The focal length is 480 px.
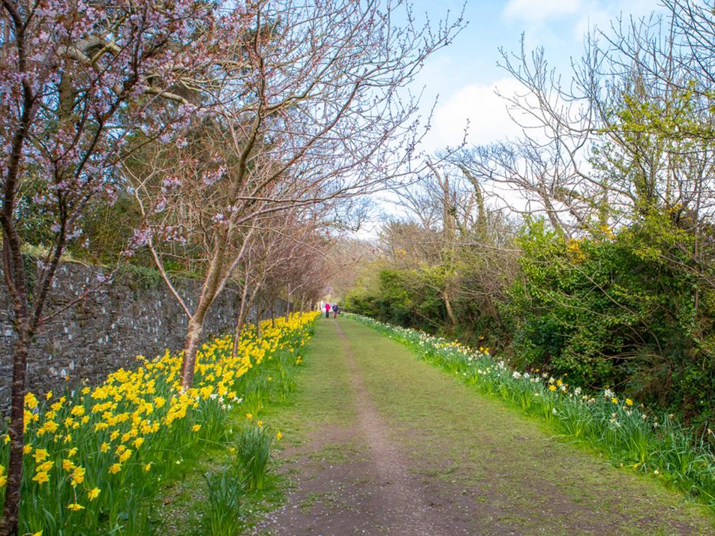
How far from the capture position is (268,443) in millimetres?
4141

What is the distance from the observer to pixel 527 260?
28.0ft

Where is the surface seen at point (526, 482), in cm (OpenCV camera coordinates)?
(145, 184, 413)

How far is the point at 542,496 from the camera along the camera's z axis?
3.83 m

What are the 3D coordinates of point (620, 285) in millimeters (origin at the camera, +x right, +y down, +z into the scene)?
(4048, 265, 7358)

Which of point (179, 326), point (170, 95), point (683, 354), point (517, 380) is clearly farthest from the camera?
point (179, 326)

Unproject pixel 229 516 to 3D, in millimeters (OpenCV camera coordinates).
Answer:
(-809, 1570, 3079)

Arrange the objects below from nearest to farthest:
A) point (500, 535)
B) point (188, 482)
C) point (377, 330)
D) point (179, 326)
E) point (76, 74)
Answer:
1. point (76, 74)
2. point (500, 535)
3. point (188, 482)
4. point (179, 326)
5. point (377, 330)

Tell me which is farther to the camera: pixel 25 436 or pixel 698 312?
pixel 698 312

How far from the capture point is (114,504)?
2997 mm

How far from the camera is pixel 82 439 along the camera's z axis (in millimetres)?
3562

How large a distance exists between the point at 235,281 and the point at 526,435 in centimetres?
730

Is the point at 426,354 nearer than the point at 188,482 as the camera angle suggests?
No

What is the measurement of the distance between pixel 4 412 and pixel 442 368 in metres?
8.10

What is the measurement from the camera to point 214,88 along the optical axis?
15.4 ft

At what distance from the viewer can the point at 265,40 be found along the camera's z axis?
467 cm

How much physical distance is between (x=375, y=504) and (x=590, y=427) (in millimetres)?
2773

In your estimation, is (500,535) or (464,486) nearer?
(500,535)

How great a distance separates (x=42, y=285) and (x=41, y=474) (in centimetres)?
103

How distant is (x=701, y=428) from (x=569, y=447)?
1.75m

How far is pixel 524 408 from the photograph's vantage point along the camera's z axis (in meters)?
6.53

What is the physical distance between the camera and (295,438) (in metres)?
5.48

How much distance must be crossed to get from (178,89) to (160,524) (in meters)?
7.81
